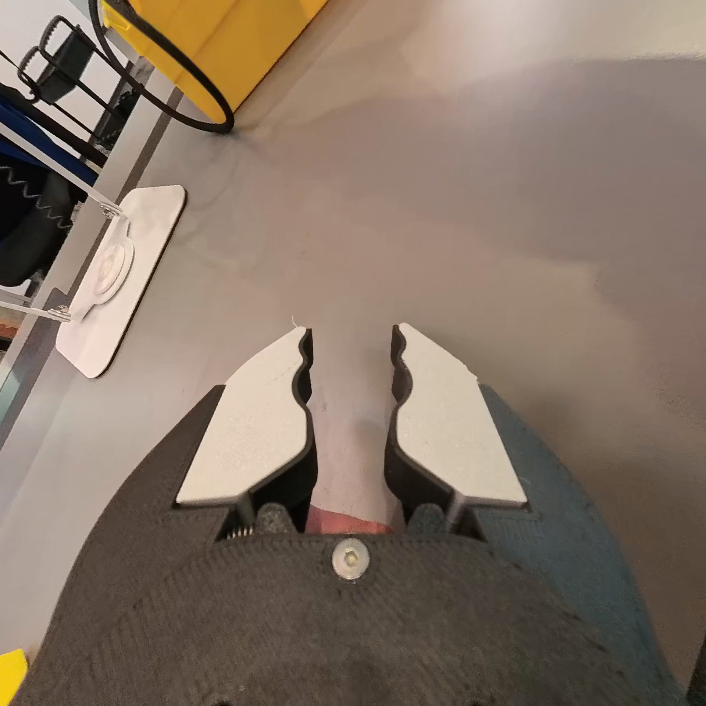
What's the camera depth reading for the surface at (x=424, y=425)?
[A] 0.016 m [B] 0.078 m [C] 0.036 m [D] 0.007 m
B
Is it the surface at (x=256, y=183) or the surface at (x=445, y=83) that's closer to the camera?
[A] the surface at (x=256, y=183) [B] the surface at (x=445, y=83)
B
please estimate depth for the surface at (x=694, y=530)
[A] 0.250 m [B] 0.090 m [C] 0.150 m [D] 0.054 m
B
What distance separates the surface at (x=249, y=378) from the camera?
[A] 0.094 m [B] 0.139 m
A
